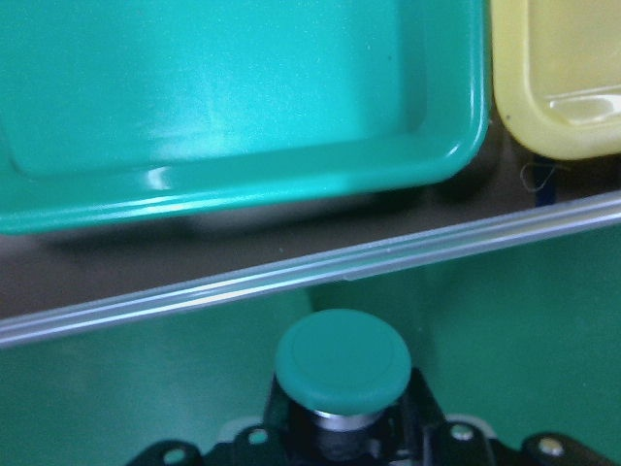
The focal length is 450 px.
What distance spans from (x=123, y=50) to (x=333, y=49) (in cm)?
9.7

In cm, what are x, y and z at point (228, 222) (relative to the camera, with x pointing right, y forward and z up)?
(-4.4, 23.8, 0.5)

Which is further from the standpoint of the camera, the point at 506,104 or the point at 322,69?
the point at 322,69

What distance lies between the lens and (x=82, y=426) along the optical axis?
0.634ft

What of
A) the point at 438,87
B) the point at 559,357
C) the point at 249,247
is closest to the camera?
the point at 559,357

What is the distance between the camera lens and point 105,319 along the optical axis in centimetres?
18.0

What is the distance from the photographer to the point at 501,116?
0.619ft

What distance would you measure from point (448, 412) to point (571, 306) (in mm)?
66

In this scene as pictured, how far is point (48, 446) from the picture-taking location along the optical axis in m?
0.196

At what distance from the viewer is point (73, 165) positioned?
0.226 m

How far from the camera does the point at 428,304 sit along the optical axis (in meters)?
0.175

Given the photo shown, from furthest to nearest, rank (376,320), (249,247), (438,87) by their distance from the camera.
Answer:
(249,247), (438,87), (376,320)

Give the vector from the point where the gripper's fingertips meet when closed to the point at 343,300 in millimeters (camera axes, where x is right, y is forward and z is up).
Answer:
(0, 15, 31)

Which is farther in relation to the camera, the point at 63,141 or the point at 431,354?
the point at 63,141

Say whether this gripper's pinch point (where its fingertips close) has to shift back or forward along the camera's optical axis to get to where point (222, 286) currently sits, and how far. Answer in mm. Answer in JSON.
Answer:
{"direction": "forward", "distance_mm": 24}

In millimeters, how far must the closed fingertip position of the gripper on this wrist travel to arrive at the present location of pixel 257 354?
42

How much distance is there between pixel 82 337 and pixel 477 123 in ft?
0.612

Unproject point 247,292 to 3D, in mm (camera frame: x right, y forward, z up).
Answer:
(-25, 176, -23)

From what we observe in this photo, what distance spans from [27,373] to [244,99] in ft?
0.495

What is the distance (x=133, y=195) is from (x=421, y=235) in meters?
0.132

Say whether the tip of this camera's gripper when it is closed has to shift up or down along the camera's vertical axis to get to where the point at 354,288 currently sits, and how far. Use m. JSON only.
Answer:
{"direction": "up", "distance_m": 0.036}

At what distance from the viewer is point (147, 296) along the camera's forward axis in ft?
0.633

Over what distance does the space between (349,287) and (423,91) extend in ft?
0.332

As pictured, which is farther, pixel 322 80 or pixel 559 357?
pixel 322 80

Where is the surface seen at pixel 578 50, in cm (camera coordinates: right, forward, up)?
(12.2, 20.6, 8.4)

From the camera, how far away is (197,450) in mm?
108

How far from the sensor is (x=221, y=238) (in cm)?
24.1
